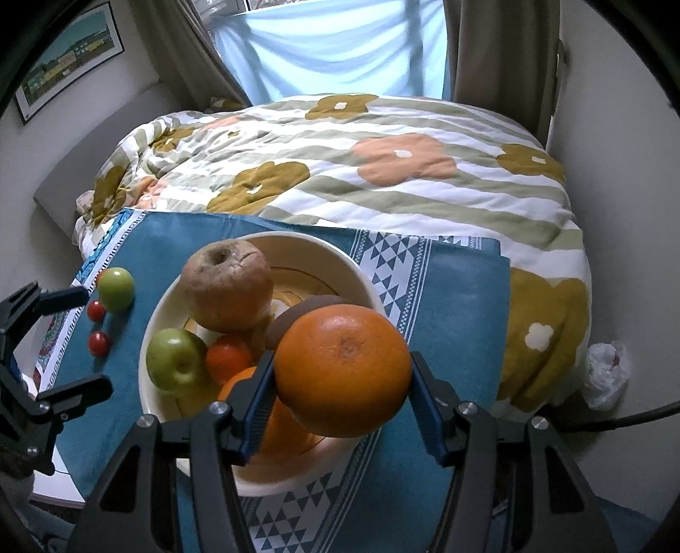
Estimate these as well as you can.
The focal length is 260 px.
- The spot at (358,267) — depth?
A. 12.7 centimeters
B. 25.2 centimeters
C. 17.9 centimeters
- C
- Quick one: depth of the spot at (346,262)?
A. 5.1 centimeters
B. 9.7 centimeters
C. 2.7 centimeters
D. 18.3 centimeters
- D
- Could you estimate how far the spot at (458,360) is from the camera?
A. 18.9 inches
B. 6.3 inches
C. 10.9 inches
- B
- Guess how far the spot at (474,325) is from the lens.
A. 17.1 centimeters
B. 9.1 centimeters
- A
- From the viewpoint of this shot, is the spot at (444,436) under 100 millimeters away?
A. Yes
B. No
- A
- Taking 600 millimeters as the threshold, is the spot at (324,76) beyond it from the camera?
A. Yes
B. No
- A
